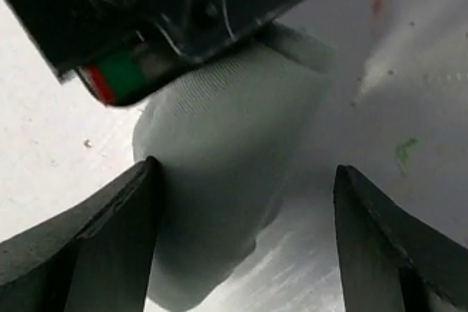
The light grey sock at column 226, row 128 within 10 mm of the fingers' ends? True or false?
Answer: false
